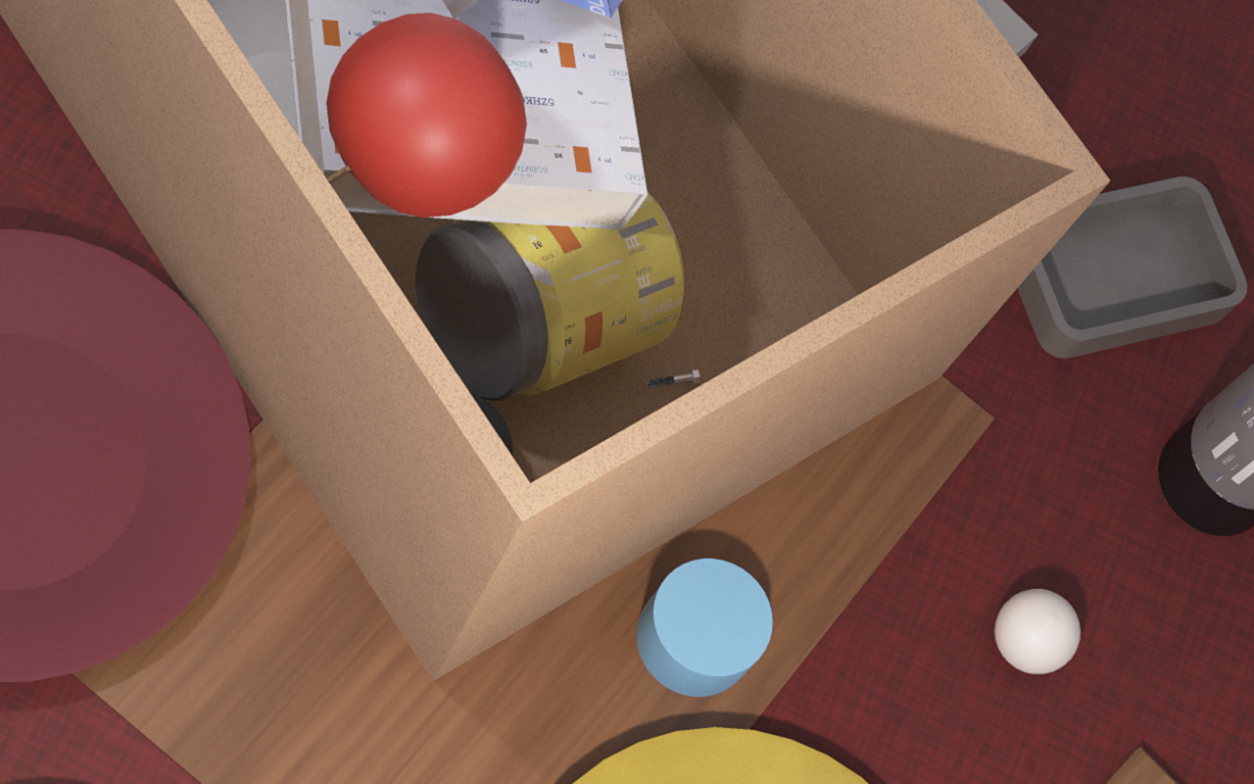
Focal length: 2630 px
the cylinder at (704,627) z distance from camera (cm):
118
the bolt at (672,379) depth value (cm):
126
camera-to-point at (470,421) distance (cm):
99
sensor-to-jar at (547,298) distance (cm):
116
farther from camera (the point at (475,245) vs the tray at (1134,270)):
tray at (1134,270)
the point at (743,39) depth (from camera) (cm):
128
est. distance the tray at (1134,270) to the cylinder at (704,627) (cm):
32
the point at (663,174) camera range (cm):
130
